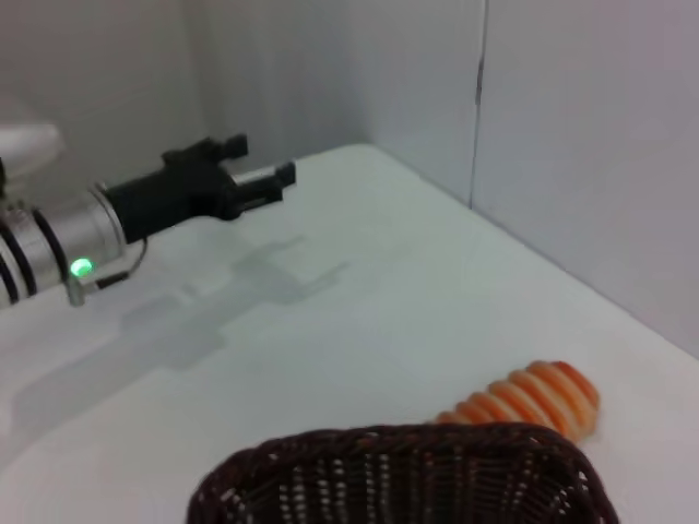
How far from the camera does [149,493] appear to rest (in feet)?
1.408

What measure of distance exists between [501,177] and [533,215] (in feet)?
0.165

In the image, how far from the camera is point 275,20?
0.942 m

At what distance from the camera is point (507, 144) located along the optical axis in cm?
61.9

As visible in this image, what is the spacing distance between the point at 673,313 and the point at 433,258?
0.214 metres

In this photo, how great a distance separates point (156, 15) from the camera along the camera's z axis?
1.013 m

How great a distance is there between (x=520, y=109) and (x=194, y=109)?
0.698 metres

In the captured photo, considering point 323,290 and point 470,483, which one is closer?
point 470,483

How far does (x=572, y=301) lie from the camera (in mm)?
576

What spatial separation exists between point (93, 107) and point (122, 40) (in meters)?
0.111

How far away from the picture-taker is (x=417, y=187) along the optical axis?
0.755 m

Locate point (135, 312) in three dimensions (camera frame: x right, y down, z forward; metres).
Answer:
(-0.193, 0.043, 0.582)

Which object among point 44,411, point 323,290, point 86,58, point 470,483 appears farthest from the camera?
point 86,58

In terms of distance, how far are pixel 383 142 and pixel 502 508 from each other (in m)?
0.540

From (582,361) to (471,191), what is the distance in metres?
0.242

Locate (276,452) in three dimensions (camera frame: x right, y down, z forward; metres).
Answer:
(-0.042, 0.099, 0.347)

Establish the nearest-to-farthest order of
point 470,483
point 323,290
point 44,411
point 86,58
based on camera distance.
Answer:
1. point 470,483
2. point 44,411
3. point 323,290
4. point 86,58

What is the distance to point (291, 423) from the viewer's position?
0.474 metres

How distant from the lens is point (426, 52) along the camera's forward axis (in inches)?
26.67

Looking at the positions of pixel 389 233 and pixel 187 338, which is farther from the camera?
pixel 389 233

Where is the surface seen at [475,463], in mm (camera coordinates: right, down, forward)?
(62, 105, 349)

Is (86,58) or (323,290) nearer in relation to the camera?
(323,290)

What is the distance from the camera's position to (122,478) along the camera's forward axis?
1.442 ft
